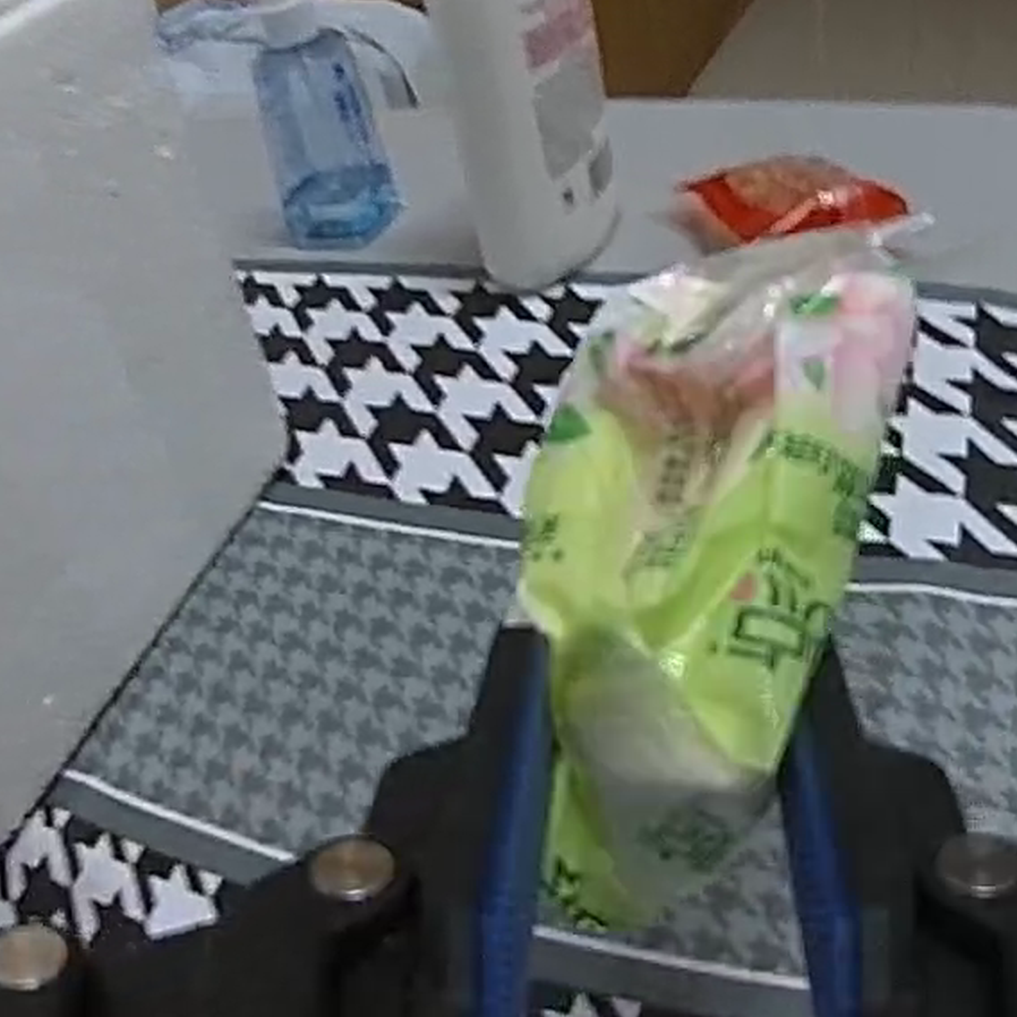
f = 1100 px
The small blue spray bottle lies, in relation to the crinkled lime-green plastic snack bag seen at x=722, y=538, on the left side of it in the image.
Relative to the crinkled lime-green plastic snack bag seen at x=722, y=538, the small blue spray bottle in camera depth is farther.
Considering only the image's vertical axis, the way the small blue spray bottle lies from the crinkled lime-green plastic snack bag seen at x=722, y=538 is up.
